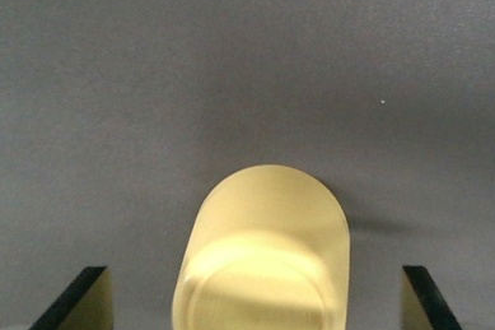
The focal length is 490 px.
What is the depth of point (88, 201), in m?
0.24
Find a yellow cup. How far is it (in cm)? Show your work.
Position in the image: (262, 287)
Opposite edges: (183, 263), (347, 304)
Span in the image = √((347 − 183)² + (304 − 263)²) = 169 px
True span ≈ 5.7 cm
Depth = focal length × true span ÷ span in the image = 490 × 5.7 ÷ 169 = 16.5 cm
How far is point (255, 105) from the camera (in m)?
0.24
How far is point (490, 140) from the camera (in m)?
0.24
